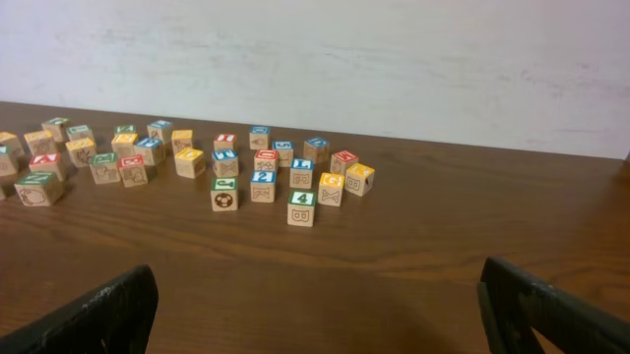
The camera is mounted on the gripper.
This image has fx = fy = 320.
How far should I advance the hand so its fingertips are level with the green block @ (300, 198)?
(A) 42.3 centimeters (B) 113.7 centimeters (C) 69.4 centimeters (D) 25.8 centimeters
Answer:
D
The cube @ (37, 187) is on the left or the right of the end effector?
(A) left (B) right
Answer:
A
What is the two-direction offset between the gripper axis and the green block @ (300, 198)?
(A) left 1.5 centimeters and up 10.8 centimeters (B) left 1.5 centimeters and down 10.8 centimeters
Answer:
B
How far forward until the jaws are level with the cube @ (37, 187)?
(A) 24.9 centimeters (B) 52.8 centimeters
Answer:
A
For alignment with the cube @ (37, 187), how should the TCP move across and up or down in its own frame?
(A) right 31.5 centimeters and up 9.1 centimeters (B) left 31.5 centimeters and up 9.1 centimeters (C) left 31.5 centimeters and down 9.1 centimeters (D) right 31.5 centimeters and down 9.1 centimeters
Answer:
C
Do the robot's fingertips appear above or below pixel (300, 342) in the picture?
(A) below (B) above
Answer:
B
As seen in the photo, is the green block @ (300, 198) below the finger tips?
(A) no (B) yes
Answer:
A
